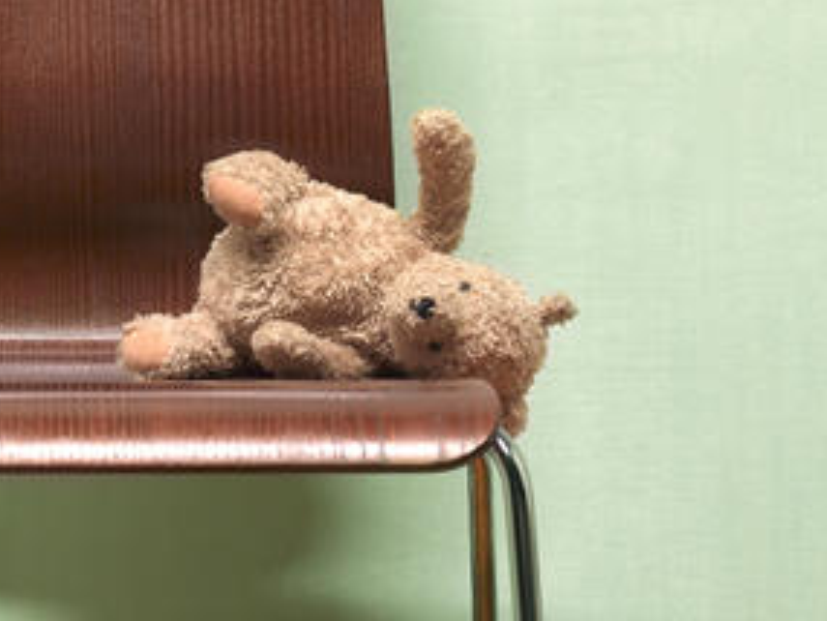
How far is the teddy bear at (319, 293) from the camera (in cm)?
103.7
